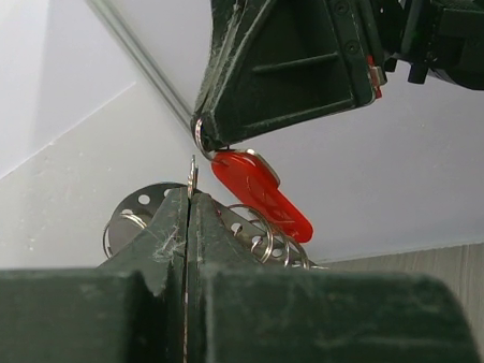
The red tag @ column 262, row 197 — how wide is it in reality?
1.5 cm
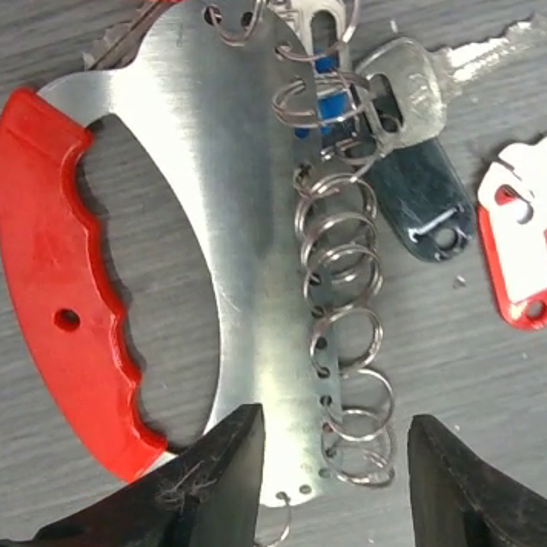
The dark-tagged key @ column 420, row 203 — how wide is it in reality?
2.2 cm
